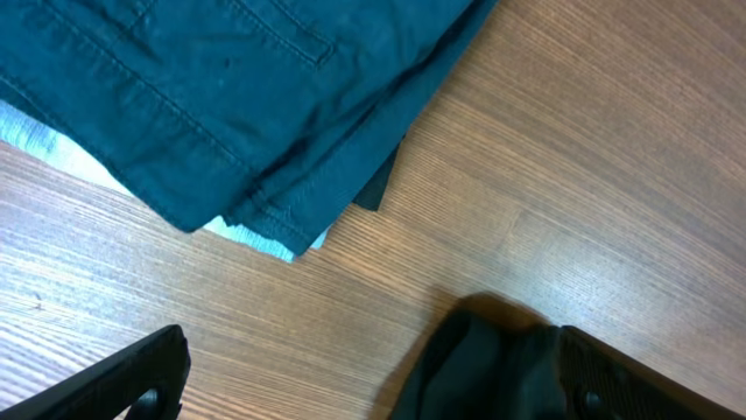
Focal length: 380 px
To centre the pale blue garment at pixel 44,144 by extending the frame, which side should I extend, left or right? Left
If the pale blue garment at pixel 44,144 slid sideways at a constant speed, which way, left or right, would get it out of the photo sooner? Left
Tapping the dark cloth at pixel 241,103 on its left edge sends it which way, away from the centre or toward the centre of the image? Toward the centre
